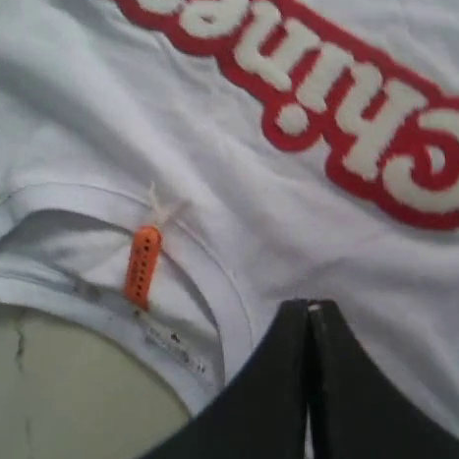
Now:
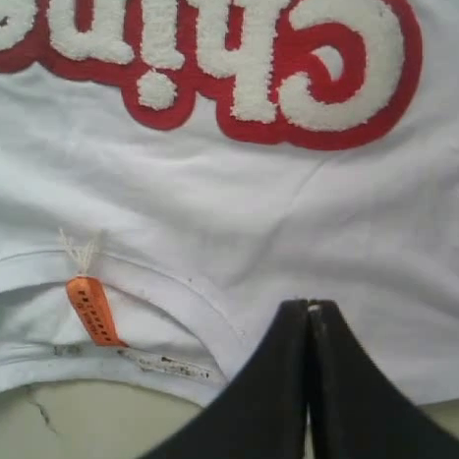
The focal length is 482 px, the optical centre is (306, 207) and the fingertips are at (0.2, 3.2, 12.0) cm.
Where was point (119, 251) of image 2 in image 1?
[189, 225]
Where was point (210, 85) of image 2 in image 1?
[336, 134]
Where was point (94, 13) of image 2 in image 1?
[278, 48]
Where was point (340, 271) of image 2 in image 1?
[369, 324]
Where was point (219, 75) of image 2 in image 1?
[347, 131]
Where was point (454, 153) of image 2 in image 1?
out of view
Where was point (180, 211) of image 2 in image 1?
[259, 215]
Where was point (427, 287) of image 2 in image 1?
[435, 369]
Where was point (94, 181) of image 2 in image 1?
[202, 160]
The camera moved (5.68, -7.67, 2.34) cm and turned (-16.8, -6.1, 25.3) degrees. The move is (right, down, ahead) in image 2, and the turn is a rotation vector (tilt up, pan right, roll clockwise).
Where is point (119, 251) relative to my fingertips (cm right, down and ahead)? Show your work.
Same point in image 1: (189, 225)
Lens distortion: small
With the camera's turn undone = (189, 225) rotated by (16.8, 6.1, -25.3) degrees = (227, 124)
Parallax in y = 124 - 251 = -127 px
Pixels from centre = 124 - 207 = -83 px
Depth = (focal length * move down - pixels from centre * move ahead) / parallax = (482 * (-7.67) - (-83) * 2.34) / (-127) = (-3696.94 - (-194.22)) / (-127) = -3502.72 / (-127) = 27.6 cm
Right of the camera = (x - centre x) * depth / focal length = (119 - 306) * 27.6 / 482 = -10.7 cm
Down from the camera = (y - centre y) * depth / focal length = (251 - 207) * 27.6 / 482 = 2.5 cm
Offset = (right, down, depth) - fingertips = (-10.7, 2.5, 27.6) - (0.2, 3.2, 12.0) = (-10.9, -0.7, 15.6) cm
Between the fingers? no
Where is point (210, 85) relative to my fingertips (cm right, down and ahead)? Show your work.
Same point in image 1: (336, 134)
Lens distortion: small
With the camera's turn undone = (336, 134) rotated by (16.8, 6.1, -25.3) degrees = (321, -37)
Parallax in y = -37 - 85 = -122 px
Pixels from centre = -37 - 207 = -244 px
Depth = (focal length * move down - pixels from centre * move ahead) / parallax = (482 * (-7.67) - (-244) * 2.34) / (-122) = (-3696.94 - (-570.96)) / (-122) = -3125.98 / (-122) = 25.6 cm
Right of the camera = (x - centre x) * depth / focal length = (210 - 306) * 25.6 / 482 = -5.1 cm
Down from the camera = (y - centre y) * depth / focal length = (85 - 207) * 25.6 / 482 = -6.5 cm
Offset = (right, down, depth) - fingertips = (-5.1, -6.5, 25.6) - (0.2, 3.2, 12.0) = (-5.3, -9.7, 13.6) cm
Between the fingers? no
